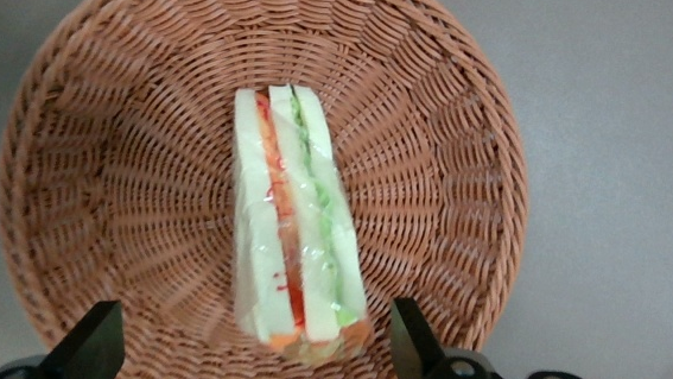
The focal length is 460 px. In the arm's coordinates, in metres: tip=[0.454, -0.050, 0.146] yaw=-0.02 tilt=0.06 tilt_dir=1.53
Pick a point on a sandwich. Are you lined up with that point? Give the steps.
Sandwich: at (293, 221)
Going straight down, the gripper lands at: (283, 277)
Offset right in the image ≈ 0.004 m
Offset up in the image ≈ 0.018 m
Image right, in the arm's axes = (cos(yaw), sin(yaw)) = (cos(-0.02), sin(-0.02)) = (1.000, -0.020)
Image up, in the arm's axes = (-sin(yaw), cos(yaw)) = (0.020, 1.000)
Move = offset right · image right + offset up · image up = 0.004 · (1.000, -0.020) + 0.018 · (0.020, 1.000) = (0.004, 0.018) m
New position = tip + move = (0.454, -0.050) + (0.004, 0.018) = (0.458, -0.032) m
Distance to move = √(0.004² + 0.018²) = 0.018 m
Lined up (within 0.02 m)? 0.018 < 0.02, so yes
